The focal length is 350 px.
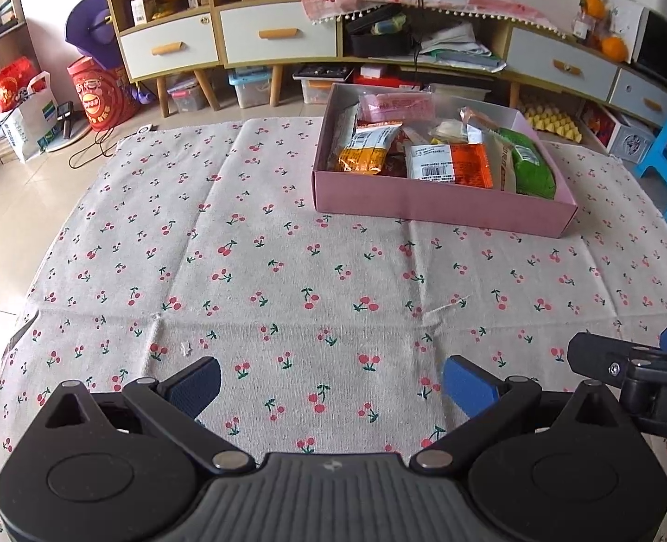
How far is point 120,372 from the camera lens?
214 millimetres

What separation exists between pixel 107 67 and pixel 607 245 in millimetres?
1528

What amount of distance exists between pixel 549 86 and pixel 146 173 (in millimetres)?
1231

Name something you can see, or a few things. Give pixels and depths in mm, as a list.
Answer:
- green packet (532,170): 294 mm
- cherry-print cloth (289,265): 272 mm
- orange-and-white packet (451,165): 273 mm
- pink packet (397,105): 356 mm
- pink box (441,202): 282 mm
- long low cabinet (289,33): 866 mm

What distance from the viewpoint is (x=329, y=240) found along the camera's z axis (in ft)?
0.938

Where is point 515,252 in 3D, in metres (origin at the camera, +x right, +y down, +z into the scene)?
(0.165, -0.017, 0.283)

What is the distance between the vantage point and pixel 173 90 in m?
1.055

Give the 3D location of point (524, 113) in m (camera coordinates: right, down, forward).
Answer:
(0.720, -0.597, 1.058)

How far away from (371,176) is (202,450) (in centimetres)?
24.4

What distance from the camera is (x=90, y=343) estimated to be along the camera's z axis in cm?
22.8

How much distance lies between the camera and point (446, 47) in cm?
87.1

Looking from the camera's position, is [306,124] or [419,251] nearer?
[419,251]

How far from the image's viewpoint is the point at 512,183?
11.60 inches

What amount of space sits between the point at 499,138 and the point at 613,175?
245 mm

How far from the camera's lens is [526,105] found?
42.54 inches

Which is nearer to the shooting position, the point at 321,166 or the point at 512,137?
the point at 321,166

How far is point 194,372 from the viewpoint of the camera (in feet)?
0.362

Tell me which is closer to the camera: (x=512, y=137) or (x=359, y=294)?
(x=359, y=294)
